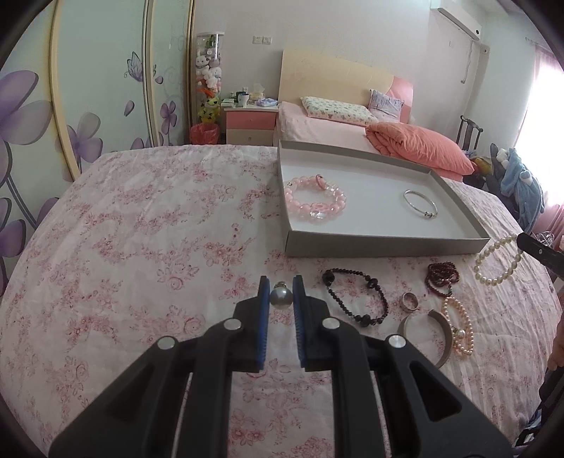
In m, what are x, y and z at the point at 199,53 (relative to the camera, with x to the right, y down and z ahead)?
(-0.704, -1.518, 1.295)

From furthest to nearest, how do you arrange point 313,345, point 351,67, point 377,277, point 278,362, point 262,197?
1. point 351,67
2. point 262,197
3. point 377,277
4. point 278,362
5. point 313,345

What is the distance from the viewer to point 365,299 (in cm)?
17.8

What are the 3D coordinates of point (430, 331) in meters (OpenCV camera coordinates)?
(0.143, 0.097, 0.154)

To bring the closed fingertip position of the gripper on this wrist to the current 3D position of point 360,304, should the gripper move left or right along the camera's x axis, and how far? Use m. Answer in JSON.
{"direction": "right", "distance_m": 0.070}

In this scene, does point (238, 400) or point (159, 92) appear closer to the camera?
point (238, 400)

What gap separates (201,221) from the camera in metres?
0.225

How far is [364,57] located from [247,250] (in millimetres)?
2381

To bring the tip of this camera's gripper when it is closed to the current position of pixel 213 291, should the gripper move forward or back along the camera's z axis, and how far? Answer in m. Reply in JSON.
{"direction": "forward", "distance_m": 0.038}

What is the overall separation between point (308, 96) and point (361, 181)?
1.898 meters

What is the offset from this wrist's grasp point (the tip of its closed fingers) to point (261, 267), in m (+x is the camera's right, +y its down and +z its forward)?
(-0.018, -0.001, 0.061)

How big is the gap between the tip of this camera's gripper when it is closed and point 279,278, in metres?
0.056

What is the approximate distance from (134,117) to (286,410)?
54.93 inches

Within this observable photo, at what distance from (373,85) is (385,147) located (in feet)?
3.593

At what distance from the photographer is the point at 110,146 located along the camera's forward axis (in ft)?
2.462

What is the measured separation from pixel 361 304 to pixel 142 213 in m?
0.256

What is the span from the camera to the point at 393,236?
19.0 cm

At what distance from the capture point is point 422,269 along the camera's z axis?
0.209 meters

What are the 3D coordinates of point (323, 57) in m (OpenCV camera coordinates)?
(0.397, -1.623, 1.533)

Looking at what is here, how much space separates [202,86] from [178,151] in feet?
5.626

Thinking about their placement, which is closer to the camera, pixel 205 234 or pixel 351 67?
pixel 205 234

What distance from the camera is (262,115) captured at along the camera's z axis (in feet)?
5.425

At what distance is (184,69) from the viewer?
1.414 metres

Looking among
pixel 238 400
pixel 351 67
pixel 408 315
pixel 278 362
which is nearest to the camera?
pixel 238 400

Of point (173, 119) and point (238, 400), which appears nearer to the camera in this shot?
point (238, 400)

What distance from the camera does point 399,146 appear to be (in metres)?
1.037

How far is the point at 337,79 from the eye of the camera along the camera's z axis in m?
1.682
